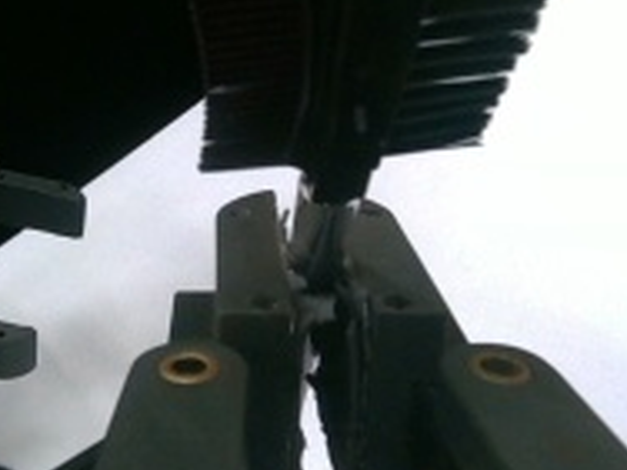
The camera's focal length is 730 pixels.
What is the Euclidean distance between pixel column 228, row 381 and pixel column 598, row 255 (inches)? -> 9.2 in.
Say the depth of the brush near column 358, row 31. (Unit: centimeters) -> 6.6 cm.
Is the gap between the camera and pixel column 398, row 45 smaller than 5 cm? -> No.
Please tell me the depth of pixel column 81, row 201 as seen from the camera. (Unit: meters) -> 0.307 m.
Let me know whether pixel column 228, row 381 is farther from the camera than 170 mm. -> No.
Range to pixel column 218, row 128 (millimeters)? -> 80 mm.
